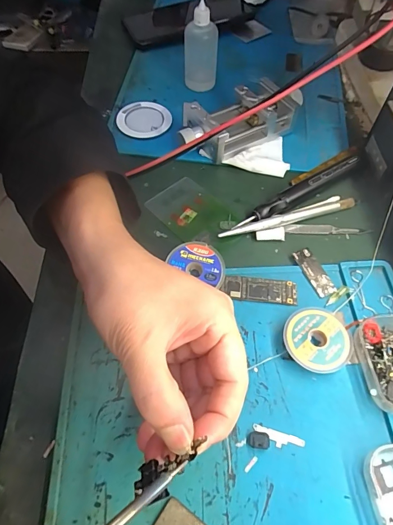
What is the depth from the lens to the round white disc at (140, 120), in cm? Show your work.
Edge pixels: (115, 120), (172, 120)
Physical size across the line of sight ≈ 6.0 cm
Apparent size = 172 − 115 = 57 px
Focal length ≈ 360 px
Distance = focal length × physical size / apparent size = 360 × 6.0 / 57 = 37.9 cm
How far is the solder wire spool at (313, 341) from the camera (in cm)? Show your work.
Edge pixels: (283, 341), (350, 341)
Physical size across the line of sight ≈ 4.7 cm
Apparent size = 350 − 283 = 67 px
Distance = focal length × physical size / apparent size = 360 × 4.7 / 67 = 25.3 cm
